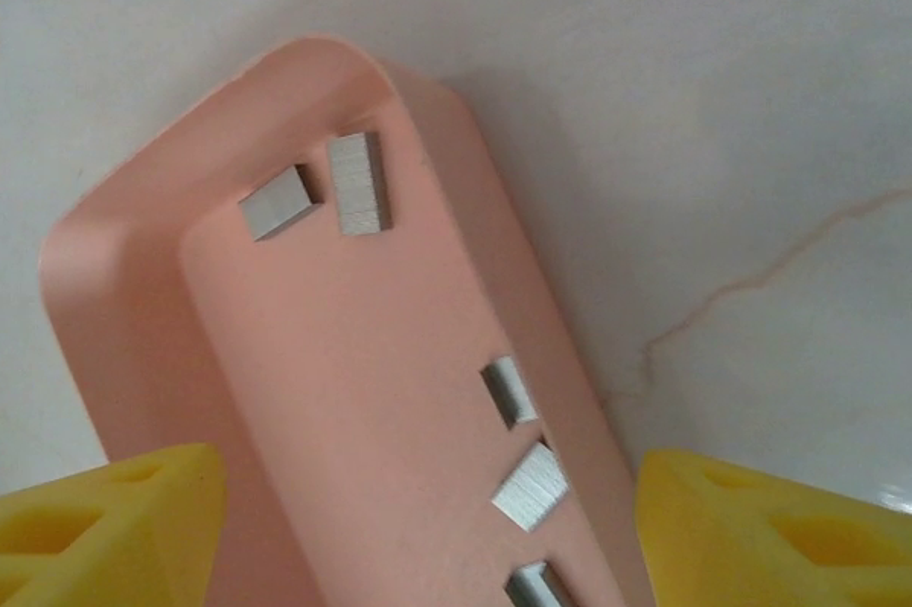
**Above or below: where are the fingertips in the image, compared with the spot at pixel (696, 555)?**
above

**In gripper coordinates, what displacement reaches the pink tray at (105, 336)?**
left: 9.4 cm, down: 2.6 cm and forward: 7.5 cm

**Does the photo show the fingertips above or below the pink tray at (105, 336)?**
below

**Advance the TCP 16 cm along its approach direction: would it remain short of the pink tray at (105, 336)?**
no

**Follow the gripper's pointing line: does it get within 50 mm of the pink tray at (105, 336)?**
no

